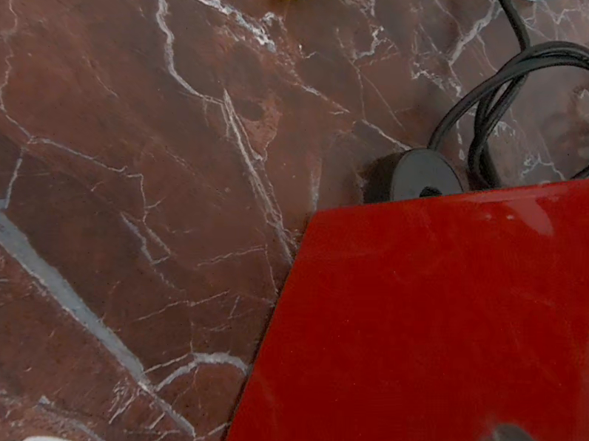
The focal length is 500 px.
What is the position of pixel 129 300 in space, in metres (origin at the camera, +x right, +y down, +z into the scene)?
(-0.063, 0.028, 0.185)

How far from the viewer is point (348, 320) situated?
0.194m

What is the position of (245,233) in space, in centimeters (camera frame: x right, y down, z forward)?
(-2.3, 0.4, 21.9)

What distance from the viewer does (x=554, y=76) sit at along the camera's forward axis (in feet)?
1.314

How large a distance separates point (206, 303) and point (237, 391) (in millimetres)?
36

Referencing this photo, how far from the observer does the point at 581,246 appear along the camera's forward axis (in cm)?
15.3

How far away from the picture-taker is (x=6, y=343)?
15.9 centimetres

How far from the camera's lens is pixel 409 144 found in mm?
292

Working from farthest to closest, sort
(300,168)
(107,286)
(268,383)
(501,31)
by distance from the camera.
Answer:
(501,31), (300,168), (268,383), (107,286)

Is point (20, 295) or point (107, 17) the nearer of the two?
point (20, 295)

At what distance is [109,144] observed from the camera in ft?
0.607

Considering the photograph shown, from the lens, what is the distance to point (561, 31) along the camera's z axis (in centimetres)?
42.0

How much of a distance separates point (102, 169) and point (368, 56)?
164 millimetres

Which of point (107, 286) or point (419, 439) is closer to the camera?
point (419, 439)

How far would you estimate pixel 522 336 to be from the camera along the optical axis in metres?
0.151

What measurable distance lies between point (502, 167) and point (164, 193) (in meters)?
0.238

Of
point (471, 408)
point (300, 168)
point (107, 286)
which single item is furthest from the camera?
point (300, 168)

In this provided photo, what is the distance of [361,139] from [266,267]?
0.293ft

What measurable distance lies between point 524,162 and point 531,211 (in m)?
0.210

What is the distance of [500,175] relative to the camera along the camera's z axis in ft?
1.119

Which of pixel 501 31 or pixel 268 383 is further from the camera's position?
pixel 501 31

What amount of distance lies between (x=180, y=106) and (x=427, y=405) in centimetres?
13.8

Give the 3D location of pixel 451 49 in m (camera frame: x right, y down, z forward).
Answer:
(0.099, -0.104, 0.327)
